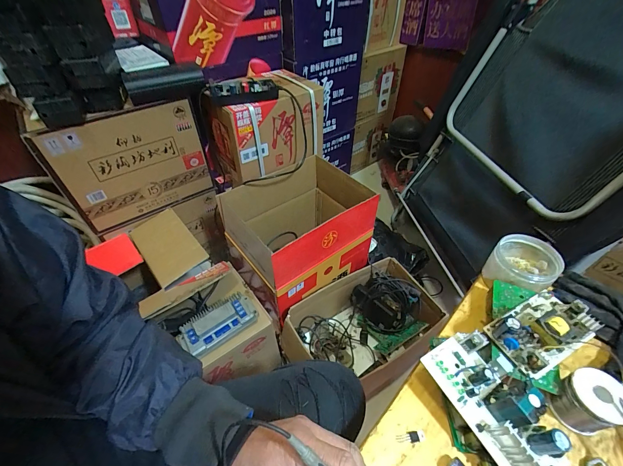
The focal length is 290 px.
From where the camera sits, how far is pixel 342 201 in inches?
39.40

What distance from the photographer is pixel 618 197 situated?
51.3 centimetres

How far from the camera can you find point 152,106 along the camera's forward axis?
744 millimetres

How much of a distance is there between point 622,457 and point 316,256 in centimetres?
61.1

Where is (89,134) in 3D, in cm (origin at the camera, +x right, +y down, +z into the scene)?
(-52.9, -23.7, 70.1)

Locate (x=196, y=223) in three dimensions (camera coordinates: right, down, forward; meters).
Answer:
(-0.405, -0.032, 1.032)

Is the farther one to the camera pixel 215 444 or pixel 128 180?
pixel 128 180

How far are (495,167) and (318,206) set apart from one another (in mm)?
567

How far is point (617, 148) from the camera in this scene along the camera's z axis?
548mm

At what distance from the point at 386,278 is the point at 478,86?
0.618m

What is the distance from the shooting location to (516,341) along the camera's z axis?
1.105 ft

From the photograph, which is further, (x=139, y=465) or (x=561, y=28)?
(x=561, y=28)

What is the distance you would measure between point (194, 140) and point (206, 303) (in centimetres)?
47.3

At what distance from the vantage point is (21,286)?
0.227 m

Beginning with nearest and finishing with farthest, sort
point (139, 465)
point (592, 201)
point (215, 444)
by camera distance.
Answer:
point (215, 444) < point (139, 465) < point (592, 201)

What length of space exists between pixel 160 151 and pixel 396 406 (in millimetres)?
836

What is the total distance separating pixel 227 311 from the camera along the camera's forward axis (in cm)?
66.6

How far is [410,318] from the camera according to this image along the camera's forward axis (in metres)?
0.892

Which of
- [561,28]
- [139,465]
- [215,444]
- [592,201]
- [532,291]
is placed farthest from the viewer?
[561,28]

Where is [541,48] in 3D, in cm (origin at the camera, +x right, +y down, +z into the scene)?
(55.8, -44.8, 71.2)

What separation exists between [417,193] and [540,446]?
2.786 ft

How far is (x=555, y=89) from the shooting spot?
71.4 centimetres
